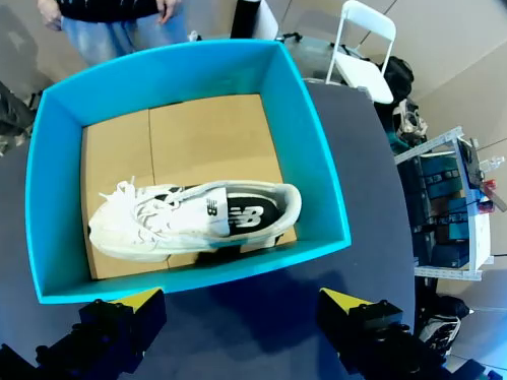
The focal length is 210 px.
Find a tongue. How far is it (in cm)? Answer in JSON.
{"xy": [203, 213], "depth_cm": 22.7}
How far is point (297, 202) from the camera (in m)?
0.221
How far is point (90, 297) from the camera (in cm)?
16.5
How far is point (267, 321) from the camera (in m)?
0.326
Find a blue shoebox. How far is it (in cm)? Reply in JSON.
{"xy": [170, 75], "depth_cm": 26.6}
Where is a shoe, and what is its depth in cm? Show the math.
Position in the image: (149, 224)
Opposite edges: (194, 187), (194, 252)
Apparent span = 252 - 187 = 65 px
True span ≈ 7.7 cm
Distance = focal length · true span / apparent span = 210 · 7.7 / 65 = 24.9 cm
